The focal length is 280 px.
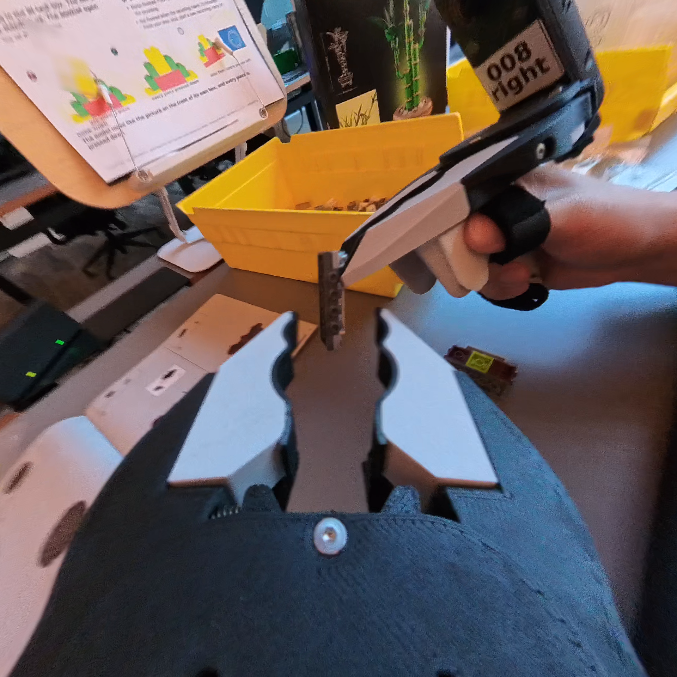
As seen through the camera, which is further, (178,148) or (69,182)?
(178,148)

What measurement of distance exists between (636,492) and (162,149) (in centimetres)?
52.6

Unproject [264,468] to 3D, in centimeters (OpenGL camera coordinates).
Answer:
(-1.8, -3.1, -6.8)

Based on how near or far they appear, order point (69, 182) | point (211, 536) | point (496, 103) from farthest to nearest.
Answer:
point (69, 182), point (496, 103), point (211, 536)

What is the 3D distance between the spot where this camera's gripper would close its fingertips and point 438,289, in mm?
181

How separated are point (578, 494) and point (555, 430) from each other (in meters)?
0.038

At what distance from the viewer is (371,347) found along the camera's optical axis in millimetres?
268

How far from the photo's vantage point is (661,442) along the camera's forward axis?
170 mm

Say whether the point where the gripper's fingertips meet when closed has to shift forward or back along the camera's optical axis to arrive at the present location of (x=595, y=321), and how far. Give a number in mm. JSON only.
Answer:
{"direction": "forward", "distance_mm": 77}

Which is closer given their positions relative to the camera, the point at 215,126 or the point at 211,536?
the point at 211,536

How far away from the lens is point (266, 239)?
31.9cm

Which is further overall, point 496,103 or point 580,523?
point 496,103

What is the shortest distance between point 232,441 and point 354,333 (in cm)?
22.0

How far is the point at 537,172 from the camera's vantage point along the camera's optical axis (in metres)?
0.158

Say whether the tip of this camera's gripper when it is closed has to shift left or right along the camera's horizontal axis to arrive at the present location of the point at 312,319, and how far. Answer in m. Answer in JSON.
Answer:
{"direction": "left", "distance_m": 0.028}

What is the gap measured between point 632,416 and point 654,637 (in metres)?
0.113

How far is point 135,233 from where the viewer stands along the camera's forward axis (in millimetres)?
2306

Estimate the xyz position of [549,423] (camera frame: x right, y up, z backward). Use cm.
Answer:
(14.2, -5.7, -19.1)

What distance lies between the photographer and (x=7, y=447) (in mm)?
296

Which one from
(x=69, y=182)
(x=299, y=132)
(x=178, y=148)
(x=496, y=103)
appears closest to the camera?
(x=496, y=103)

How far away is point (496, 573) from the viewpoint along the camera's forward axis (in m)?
0.045

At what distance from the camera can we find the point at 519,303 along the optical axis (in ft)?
0.639

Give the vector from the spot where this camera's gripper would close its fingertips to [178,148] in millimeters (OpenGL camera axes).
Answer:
(-198, 222, -200)

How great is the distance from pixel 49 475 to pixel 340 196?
1.575 feet

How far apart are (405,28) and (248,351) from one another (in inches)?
20.36

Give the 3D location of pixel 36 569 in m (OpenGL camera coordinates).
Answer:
(-0.218, -0.167, -0.205)

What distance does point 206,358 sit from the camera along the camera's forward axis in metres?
0.310
